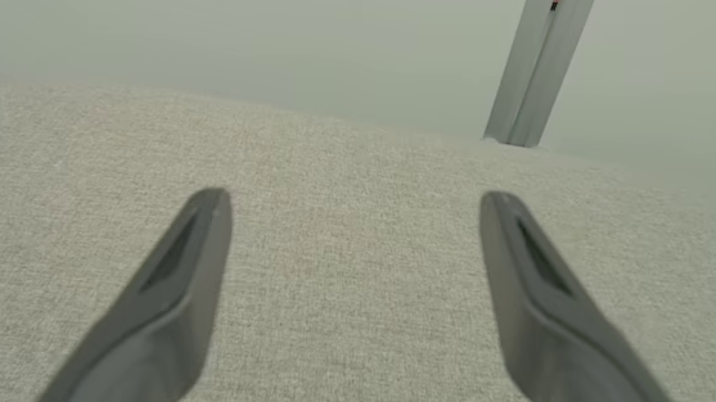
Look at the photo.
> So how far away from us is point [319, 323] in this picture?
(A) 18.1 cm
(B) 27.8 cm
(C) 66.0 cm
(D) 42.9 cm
(B)
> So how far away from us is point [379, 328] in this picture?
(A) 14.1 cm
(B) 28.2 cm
(B)
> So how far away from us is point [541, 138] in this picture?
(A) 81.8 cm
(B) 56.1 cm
(A)
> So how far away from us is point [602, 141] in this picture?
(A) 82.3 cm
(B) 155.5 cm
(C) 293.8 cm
(A)
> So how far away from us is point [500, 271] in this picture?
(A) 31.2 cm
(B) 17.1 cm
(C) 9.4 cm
(C)
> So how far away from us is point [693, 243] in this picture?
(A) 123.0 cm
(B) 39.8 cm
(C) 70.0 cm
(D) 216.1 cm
(B)
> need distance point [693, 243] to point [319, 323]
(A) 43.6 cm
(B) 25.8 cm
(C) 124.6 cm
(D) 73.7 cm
(B)
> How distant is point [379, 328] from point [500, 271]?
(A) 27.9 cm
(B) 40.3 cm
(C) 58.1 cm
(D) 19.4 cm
(D)
